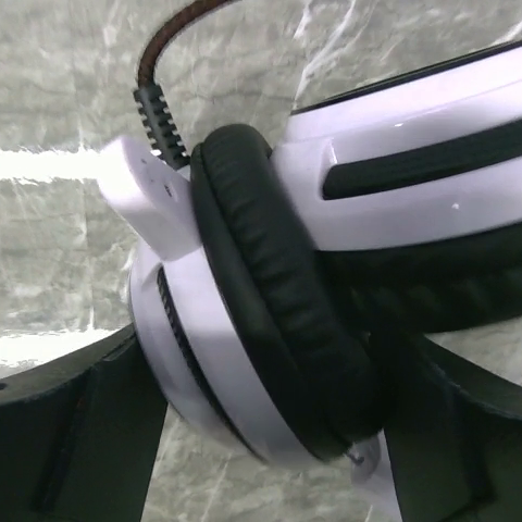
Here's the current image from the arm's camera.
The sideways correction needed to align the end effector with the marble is 9.1 cm left.
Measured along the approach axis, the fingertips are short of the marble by 7.6 cm.
